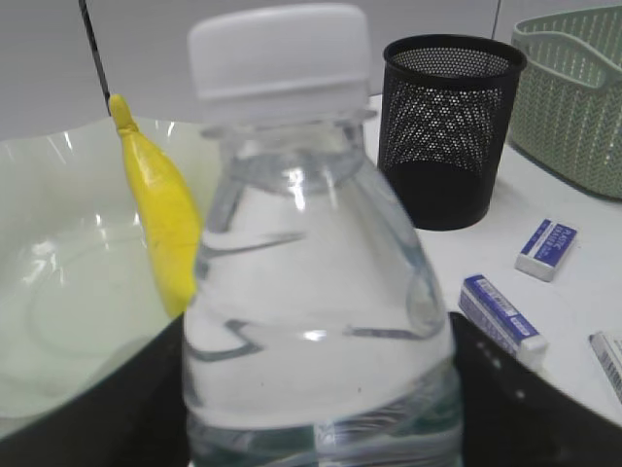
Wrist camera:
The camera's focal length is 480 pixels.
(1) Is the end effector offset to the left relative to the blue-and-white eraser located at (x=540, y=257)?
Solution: yes
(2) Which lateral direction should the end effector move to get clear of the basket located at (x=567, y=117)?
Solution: left
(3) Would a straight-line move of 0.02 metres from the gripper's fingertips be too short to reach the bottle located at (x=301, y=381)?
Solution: yes
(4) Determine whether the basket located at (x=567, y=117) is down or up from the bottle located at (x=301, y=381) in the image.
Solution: up
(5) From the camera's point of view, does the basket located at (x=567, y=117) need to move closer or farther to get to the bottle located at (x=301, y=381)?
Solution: closer
